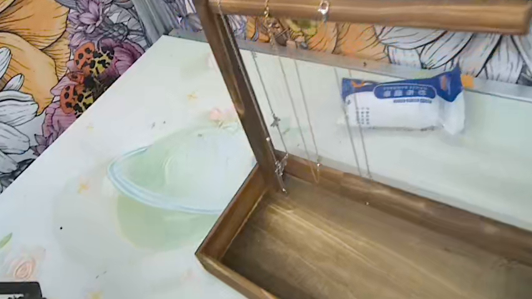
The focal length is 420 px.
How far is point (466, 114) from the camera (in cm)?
48.4
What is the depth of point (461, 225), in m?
0.377
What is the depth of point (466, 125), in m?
0.473
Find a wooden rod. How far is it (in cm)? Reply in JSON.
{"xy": [471, 15], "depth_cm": 23.0}
